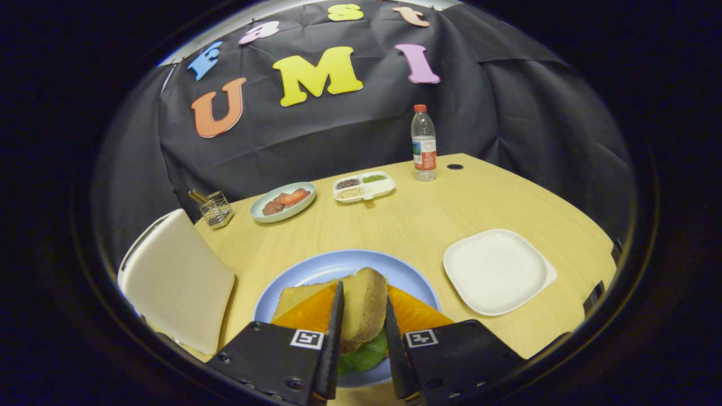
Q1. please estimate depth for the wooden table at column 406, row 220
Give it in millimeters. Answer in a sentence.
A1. The z-distance from the camera to the wooden table at column 406, row 220 is 342 millimeters.

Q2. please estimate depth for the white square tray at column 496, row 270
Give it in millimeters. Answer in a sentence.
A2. The z-distance from the camera to the white square tray at column 496, row 270 is 177 millimeters.

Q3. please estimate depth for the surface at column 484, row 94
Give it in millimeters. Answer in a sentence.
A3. The z-distance from the camera to the surface at column 484, row 94 is 611 millimeters.

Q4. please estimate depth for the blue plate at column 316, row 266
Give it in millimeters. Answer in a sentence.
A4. The z-distance from the camera to the blue plate at column 316, row 266 is 239 millimeters.

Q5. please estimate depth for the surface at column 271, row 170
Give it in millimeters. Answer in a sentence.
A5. The z-distance from the camera to the surface at column 271, row 170 is 690 millimeters.

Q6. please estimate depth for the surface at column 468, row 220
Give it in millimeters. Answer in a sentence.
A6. The z-distance from the camera to the surface at column 468, row 220 is 302 millimeters.

